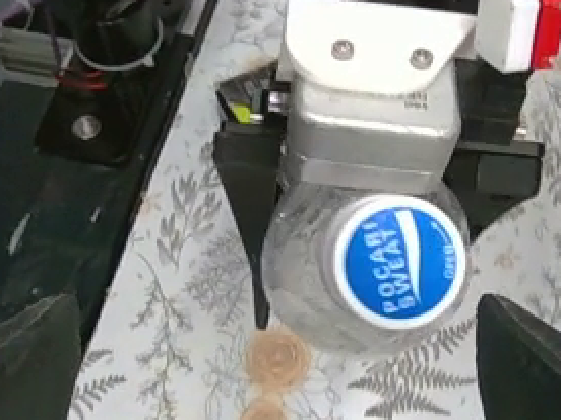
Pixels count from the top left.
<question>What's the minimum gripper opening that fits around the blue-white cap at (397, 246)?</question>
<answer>3 cm</answer>
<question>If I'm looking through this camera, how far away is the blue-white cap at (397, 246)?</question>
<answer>18 cm</answer>
